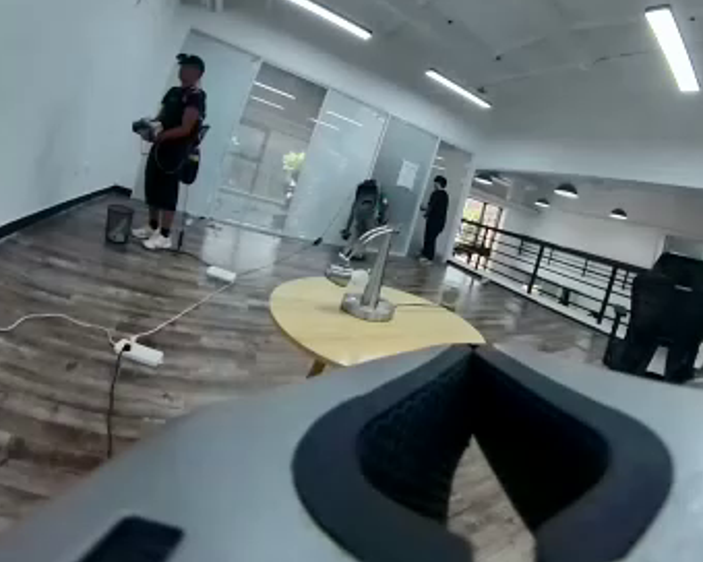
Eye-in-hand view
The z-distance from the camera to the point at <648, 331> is 1243 millimeters.
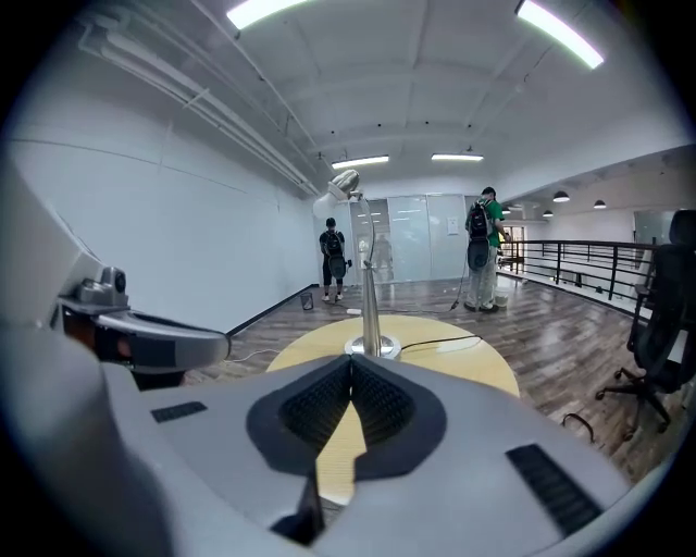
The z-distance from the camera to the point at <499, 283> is 3079 millimeters.
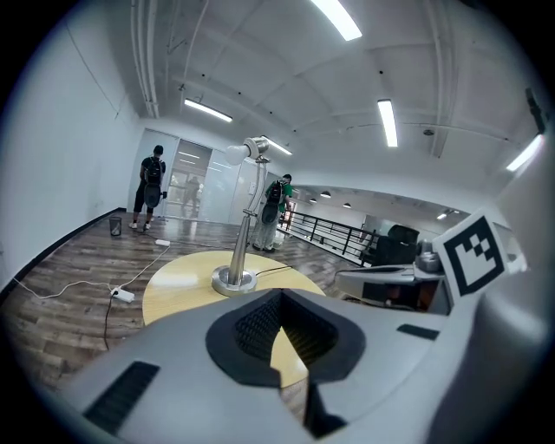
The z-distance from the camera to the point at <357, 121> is 2629 millimeters.
